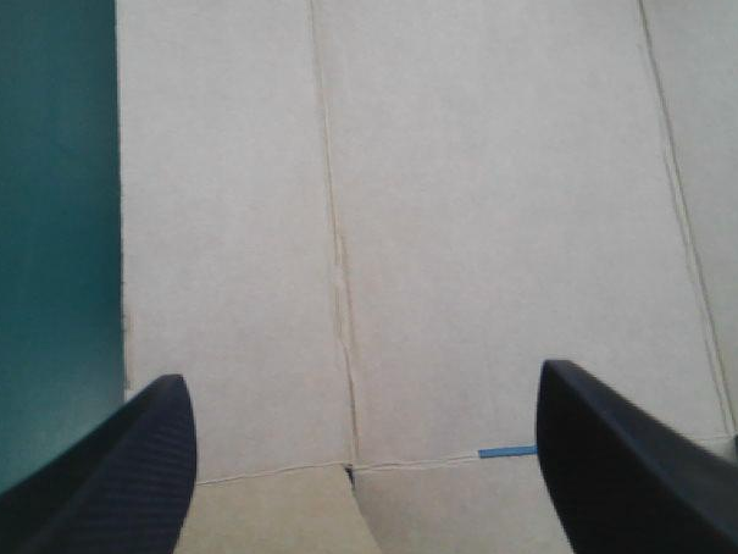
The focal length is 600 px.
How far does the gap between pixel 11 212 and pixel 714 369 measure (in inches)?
13.55

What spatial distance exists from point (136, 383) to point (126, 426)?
0.206 meters

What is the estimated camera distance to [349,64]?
1.011ft

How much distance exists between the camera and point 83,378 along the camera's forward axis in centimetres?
28.7

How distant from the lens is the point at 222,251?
0.295 meters

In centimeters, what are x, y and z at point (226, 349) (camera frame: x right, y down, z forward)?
(-6.8, 3.5, 28.8)

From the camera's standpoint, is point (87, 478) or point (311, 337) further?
point (311, 337)

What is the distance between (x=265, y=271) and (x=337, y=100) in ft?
0.311

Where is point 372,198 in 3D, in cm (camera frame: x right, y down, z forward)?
(0.2, -3.9, 29.9)

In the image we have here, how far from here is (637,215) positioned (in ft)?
0.973

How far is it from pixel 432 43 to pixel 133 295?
0.197 metres

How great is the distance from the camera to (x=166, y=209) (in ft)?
0.975

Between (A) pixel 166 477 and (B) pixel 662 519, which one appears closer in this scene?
(B) pixel 662 519

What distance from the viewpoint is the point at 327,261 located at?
0.965 feet

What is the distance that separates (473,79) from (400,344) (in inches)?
5.51

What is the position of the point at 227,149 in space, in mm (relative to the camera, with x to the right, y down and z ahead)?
(-71, -65, 302)

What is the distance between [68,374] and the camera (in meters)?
0.287

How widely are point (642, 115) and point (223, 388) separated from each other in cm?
24.5

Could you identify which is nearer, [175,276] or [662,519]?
[662,519]

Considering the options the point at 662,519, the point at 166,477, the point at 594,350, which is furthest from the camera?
the point at 594,350

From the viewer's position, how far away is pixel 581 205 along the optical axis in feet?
0.976

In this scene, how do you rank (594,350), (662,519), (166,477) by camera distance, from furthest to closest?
(594,350) > (166,477) > (662,519)

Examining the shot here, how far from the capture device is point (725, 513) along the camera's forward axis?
6.9cm
